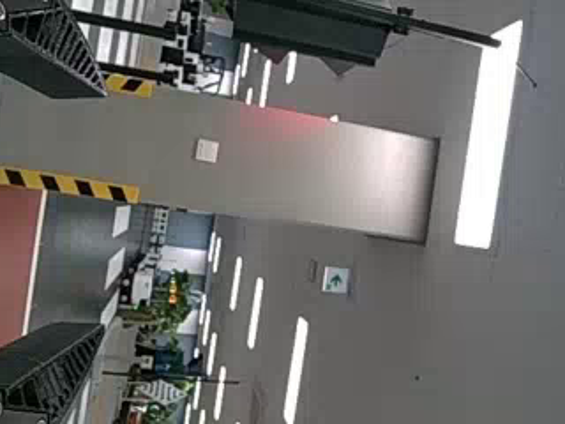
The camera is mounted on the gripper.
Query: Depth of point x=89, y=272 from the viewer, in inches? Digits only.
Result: 192.6
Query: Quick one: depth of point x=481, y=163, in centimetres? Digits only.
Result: 227.5
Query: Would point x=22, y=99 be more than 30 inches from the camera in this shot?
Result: yes
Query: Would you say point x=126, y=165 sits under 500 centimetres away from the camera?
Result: yes
